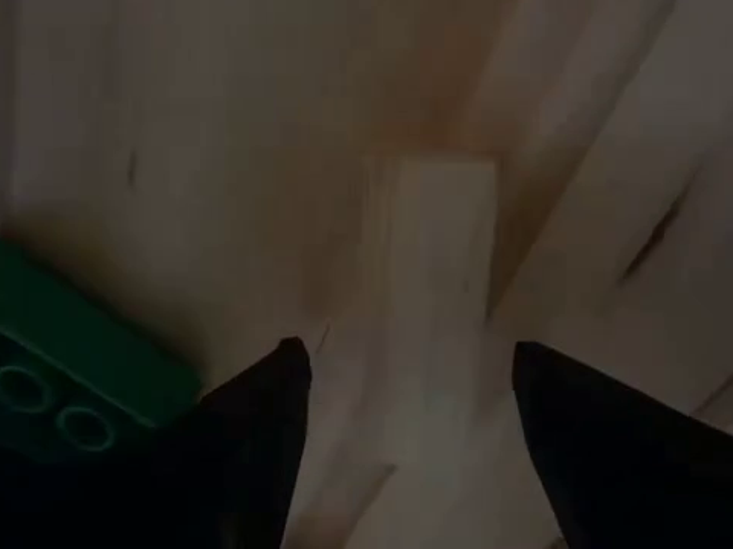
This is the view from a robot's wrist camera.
From the camera, how far is the spot at (245, 209)? (in centimeters) No need to be exact.
=> It's 11 centimeters away.
What is the depth value of the spot at (649, 348)? (in centimeters) No need to be exact.
=> Approximately 11 centimeters.
For this image, determine the depth of the spot at (159, 220). (in centimeters) No need to be exact.
=> Roughly 11 centimeters from the viewpoint.
Give me the depth of the spot at (565, 37). (in centimeters) No need to be exact.
=> 9 centimeters.
how far away is the spot at (562, 183) from the camera in this shot
(in centimeters) No need to be exact.
=> Looks like 10 centimeters.
In the actual world, the spot at (159, 220) is how far from the spot at (458, 423)? (in centimeters) No need to be exact.
=> My estimate is 8 centimeters.
Would the spot at (504, 229) be more than 20 centimeters from the camera in this shot? True or false?
=> False
